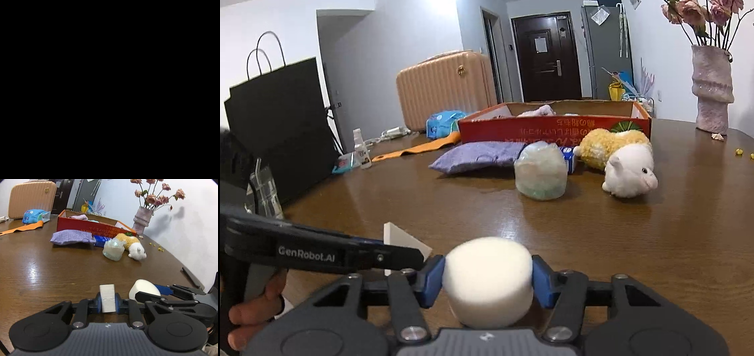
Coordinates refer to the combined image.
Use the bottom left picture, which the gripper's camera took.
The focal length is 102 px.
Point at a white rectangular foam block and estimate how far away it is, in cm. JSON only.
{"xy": [107, 297], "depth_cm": 13.6}
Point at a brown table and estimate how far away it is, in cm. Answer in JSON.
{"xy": [47, 267], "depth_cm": 18.6}
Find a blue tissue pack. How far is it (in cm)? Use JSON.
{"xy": [34, 216], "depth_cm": 33.3}
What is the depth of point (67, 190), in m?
3.10
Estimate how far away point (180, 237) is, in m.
0.62
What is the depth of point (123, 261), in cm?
31.3
